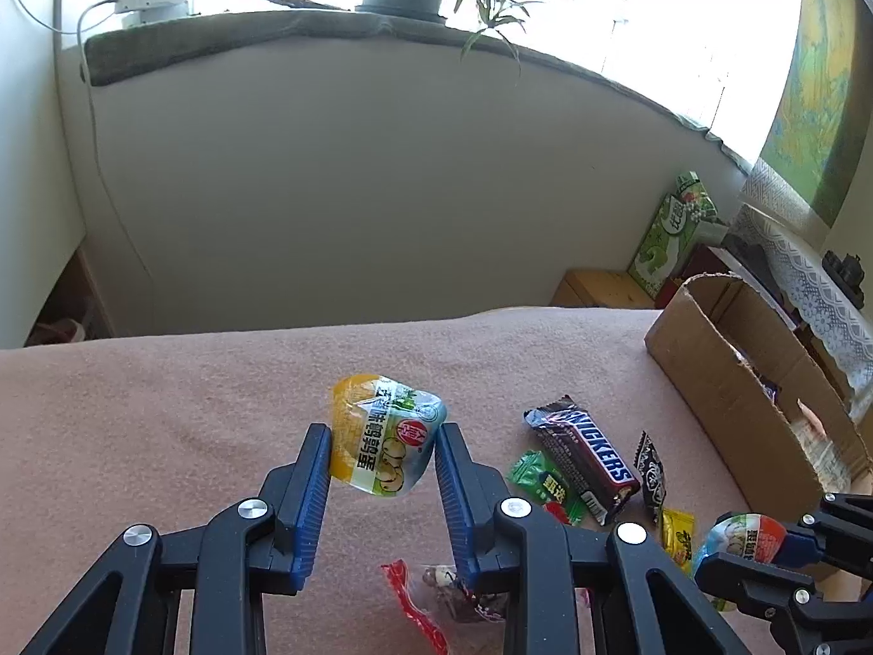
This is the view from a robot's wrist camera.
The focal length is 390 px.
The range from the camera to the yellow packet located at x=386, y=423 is 114 mm.
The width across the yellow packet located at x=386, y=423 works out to 32 mm.
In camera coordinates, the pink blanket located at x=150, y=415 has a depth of 173 mm.
